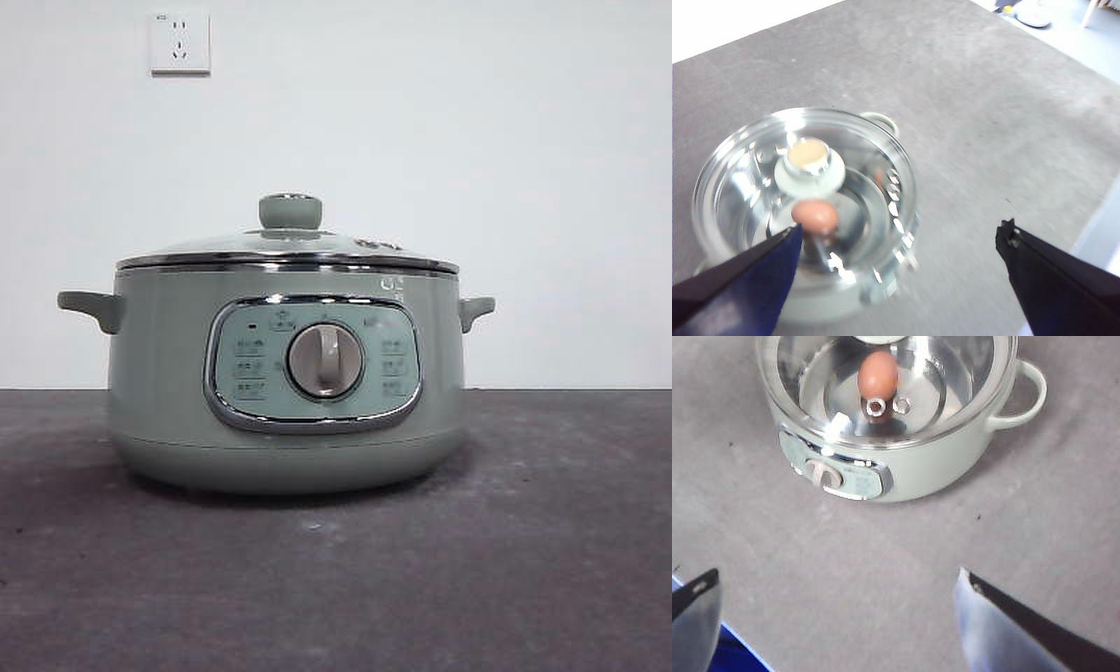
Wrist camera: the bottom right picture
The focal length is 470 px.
Input: distance left right from fingers to the reddish-brown egg at (879, 374), in centimeters?
Output: right 3.8 centimetres
Input: Which way, up or down in the wrist camera picture, should the jaws move so they point straight at the reddish-brown egg at (879, 374)?
Output: up
